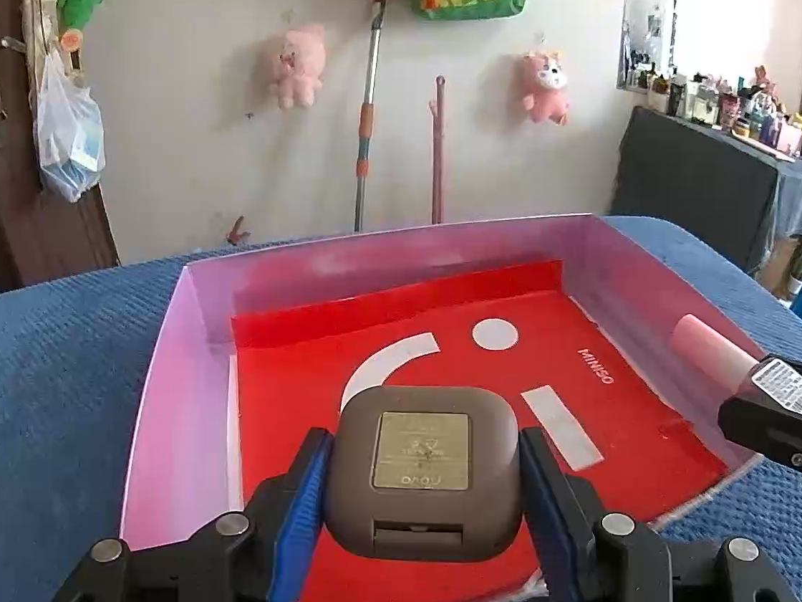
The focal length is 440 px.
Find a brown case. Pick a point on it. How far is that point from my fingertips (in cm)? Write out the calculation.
Where the fingertips would meet: pixel (420, 442), depth ≈ 13.1 cm
Brown case: pixel (380, 510), depth ≈ 9.5 cm
Forward = object depth - fingertip depth = 9.5 - 13.1 = -3.6 cm
Right of the fingertips ≈ -0.9 cm
Down from the fingertips ≈ 0.7 cm
Total distance = √(forward² + right² + down²) = √((-3.6)² + (-0.9)² + 0.7²) = 3.8 cm
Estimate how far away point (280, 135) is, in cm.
116.4
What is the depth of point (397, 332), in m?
0.312
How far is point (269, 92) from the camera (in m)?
1.082
